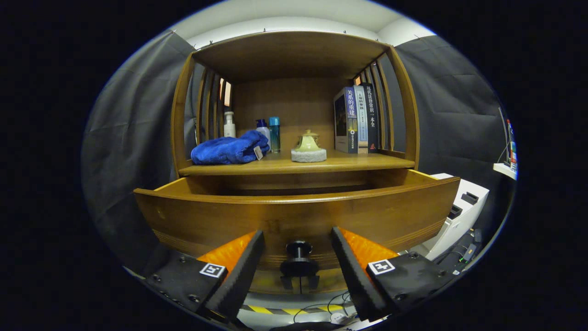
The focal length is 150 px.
What's the as-the-crow-flies distance from the blue towel seen at (x=228, y=149) to the wooden cabinet seen at (x=294, y=115) in m? A rough figure will do. Digits only.

0.40

What's the as-the-crow-flies distance from the drawer seen at (x=298, y=216) to the small lidded pot seen at (x=308, y=145) in m? A rough figure will do. Digits only.

0.20

What's the as-the-crow-flies distance from the point at (x=176, y=204) to the point at (x=409, y=222) in m? A rough figure will do. Digits only.

0.31

What's the as-the-crow-flies distance from the point at (x=262, y=74) to the point at (x=389, y=181) in m? A rough figure will do. Digits only.

0.65

What's the as-the-crow-flies distance from the point at (x=215, y=240) to the point at (x=194, y=168) in m? A rough figure will do. Digits only.

0.23

closer one? the small lidded pot seen at (x=308, y=145) / the drawer seen at (x=298, y=216)

drawer

camera to the point at (x=262, y=74) distance pls
Give it in m. A rough figure will do. Digits only.

0.49

